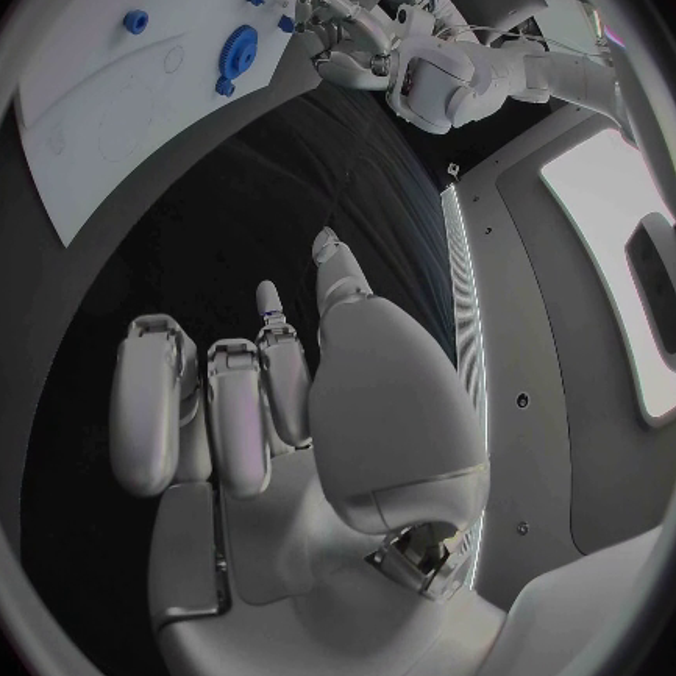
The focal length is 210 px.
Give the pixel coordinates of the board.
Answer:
(145, 77)

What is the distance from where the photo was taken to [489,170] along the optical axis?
184.5 centimetres

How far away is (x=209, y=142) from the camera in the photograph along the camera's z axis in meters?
0.26

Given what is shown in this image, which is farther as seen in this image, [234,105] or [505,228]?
[505,228]

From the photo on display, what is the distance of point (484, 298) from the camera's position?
1.33 m

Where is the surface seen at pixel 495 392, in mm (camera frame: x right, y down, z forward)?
(920, 263, 1023)

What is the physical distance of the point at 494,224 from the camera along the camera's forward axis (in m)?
1.52

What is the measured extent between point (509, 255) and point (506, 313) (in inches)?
17.92

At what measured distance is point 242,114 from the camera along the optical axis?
0.941 ft

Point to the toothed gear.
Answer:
[242,44]

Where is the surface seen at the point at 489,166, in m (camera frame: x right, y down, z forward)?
(1.911, -1.664, 1.881)

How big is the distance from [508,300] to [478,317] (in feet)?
0.78

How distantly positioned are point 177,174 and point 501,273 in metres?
1.84

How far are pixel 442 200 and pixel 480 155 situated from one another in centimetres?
78.3

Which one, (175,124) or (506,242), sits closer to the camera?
(175,124)

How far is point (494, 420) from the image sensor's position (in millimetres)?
966

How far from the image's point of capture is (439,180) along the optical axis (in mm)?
2417

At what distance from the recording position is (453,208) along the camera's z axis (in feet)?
6.87

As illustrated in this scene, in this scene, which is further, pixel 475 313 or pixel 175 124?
pixel 475 313
